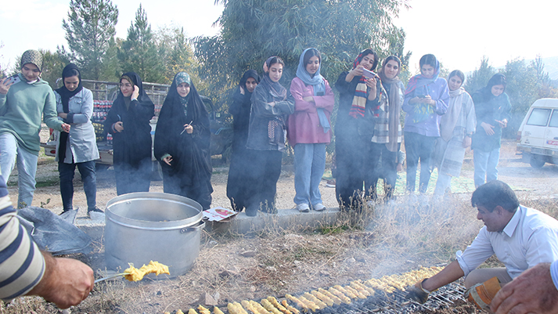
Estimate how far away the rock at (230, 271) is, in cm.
363.1
